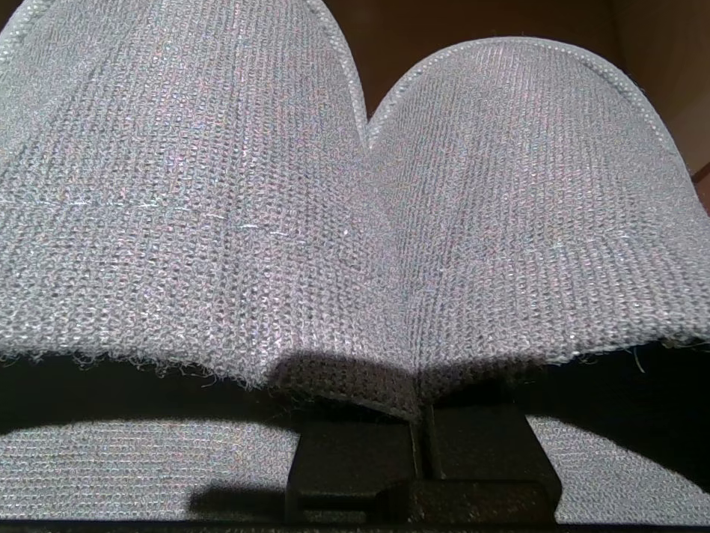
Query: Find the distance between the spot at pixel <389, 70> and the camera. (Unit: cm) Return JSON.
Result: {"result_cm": 88.0}
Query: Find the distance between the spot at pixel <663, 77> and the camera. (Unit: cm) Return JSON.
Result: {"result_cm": 79.3}
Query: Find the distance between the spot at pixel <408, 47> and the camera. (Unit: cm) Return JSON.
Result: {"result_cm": 90.1}
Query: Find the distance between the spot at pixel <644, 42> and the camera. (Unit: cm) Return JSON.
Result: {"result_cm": 85.0}
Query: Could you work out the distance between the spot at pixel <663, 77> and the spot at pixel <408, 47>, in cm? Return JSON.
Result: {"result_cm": 43.8}
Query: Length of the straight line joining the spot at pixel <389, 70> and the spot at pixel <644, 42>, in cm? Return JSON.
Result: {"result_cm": 45.6}
